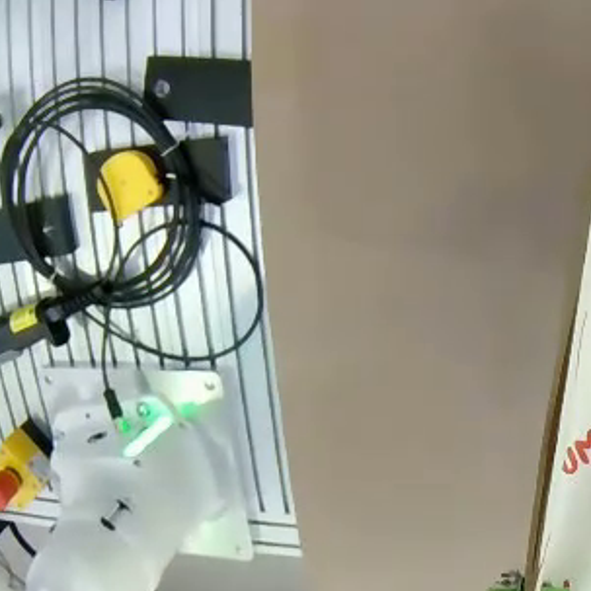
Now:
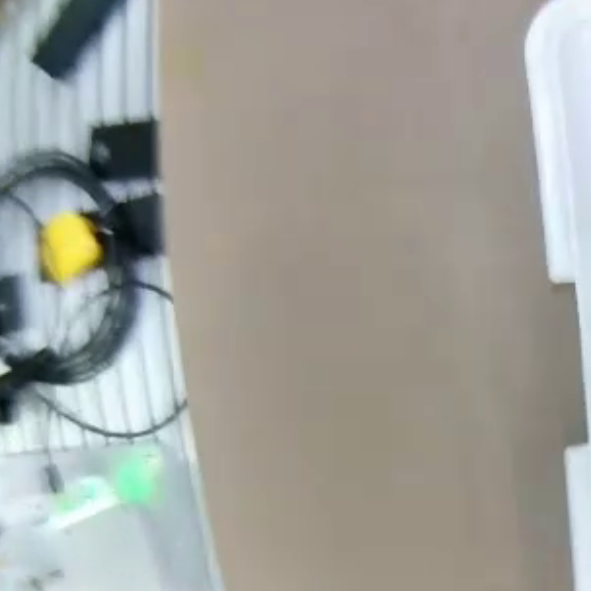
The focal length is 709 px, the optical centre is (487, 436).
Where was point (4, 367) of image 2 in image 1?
[53, 289]
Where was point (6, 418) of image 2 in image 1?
[57, 339]
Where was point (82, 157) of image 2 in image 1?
[137, 89]
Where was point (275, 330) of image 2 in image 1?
[364, 341]
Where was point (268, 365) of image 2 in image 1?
[354, 369]
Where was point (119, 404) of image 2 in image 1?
[177, 331]
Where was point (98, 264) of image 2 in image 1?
[157, 200]
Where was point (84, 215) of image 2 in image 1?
[141, 150]
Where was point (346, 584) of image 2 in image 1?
[404, 539]
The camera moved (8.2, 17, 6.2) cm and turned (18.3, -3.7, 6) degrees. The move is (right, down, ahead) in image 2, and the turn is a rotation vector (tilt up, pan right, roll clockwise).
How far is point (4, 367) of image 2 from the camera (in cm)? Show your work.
Match in image 1: (53, 289)
Lens distortion: too large to triangulate
Estimated depth ≈ 60.2 cm
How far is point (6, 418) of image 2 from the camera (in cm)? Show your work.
Match in image 1: (57, 339)
Lens distortion: too large to triangulate
Estimated depth ≈ 59.0 cm
